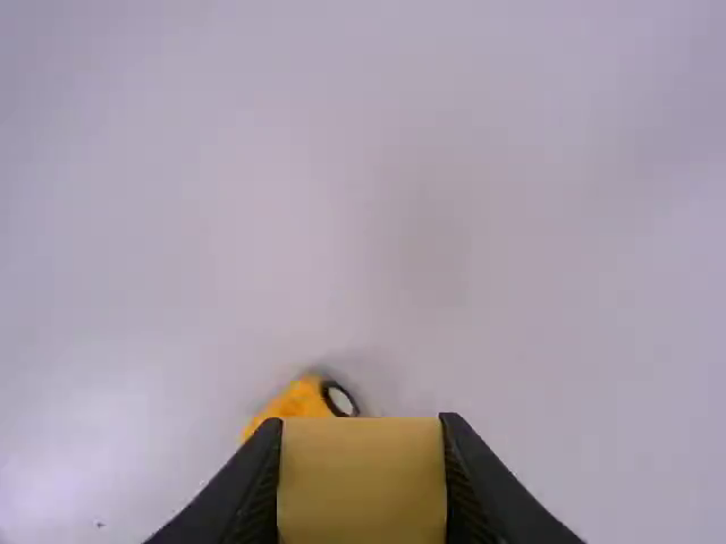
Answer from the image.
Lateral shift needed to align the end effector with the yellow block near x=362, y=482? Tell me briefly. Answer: For the yellow block near x=362, y=482: 0.1 cm to the left.
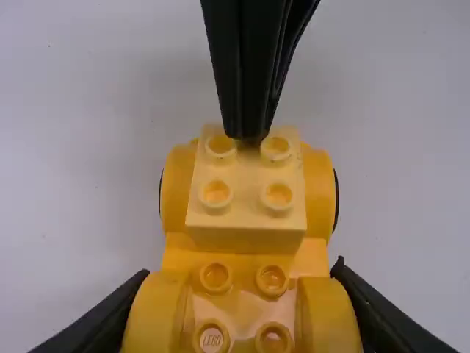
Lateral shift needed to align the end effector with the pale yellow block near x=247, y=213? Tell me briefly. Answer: For the pale yellow block near x=247, y=213: 0.1 cm to the right.
